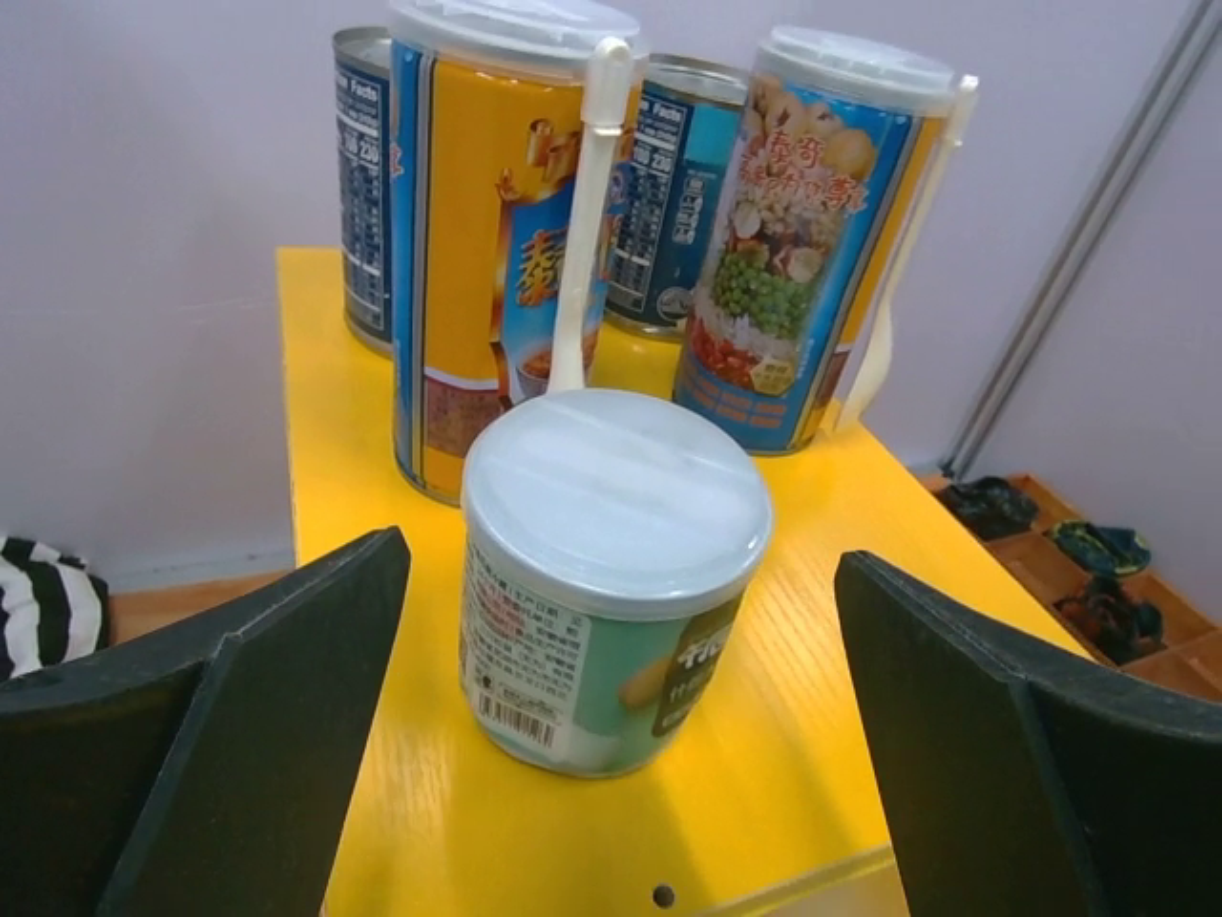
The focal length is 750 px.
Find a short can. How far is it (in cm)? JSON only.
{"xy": [694, 96], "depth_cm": 29.8}
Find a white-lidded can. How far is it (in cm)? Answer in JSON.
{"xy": [617, 514], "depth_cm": 15.2}
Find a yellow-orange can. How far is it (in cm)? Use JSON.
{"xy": [485, 71], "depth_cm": 16.9}
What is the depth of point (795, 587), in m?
0.246
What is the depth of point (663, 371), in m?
0.343
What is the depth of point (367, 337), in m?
0.309
